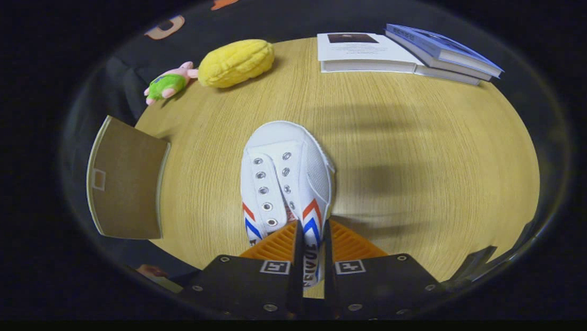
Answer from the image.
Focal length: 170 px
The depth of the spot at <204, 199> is 0.22 m.
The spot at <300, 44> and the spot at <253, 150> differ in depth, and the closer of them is the spot at <253, 150>.
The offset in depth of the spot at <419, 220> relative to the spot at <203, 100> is -0.17 m.
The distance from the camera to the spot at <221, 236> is 0.19 m.
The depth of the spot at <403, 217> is 0.15 m.
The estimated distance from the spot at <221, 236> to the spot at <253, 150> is 0.13 m.
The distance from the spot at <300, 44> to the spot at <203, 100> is 0.26 m.
